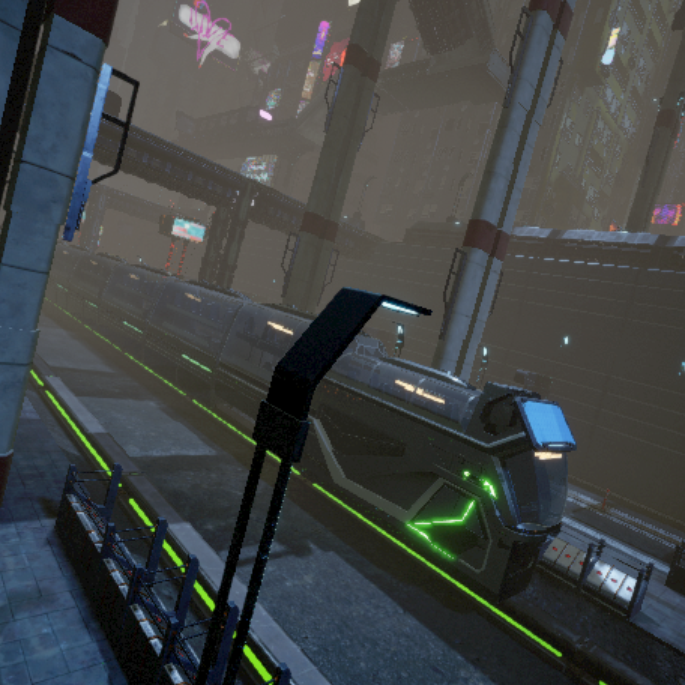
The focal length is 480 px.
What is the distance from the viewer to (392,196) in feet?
174

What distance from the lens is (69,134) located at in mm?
8651

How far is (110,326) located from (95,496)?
20.9m

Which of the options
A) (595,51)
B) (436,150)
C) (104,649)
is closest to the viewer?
(104,649)

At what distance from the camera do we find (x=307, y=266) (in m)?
26.1

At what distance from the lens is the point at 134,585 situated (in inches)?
267

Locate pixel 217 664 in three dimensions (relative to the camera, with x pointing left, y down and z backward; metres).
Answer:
(1.70, 4.35, -6.53)

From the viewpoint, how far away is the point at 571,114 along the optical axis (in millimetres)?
43155

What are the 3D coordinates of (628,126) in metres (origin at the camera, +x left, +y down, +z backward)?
(-31.26, -23.56, -52.32)

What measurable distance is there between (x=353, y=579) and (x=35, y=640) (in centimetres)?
762

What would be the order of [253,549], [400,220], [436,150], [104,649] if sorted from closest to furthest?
[104,649], [253,549], [436,150], [400,220]

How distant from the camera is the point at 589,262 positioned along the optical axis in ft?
92.3

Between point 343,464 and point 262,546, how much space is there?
12580 mm

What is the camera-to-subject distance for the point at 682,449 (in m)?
23.4

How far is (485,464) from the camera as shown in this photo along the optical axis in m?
11.7

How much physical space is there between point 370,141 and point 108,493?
190 ft

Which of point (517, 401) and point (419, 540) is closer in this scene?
point (517, 401)

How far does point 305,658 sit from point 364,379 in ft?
102

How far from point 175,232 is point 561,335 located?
28.8 m

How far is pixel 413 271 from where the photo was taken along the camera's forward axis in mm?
36732

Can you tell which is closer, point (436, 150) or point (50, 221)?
point (50, 221)

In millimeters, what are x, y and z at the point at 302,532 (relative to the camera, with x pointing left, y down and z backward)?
(1178, 5610, -14249)
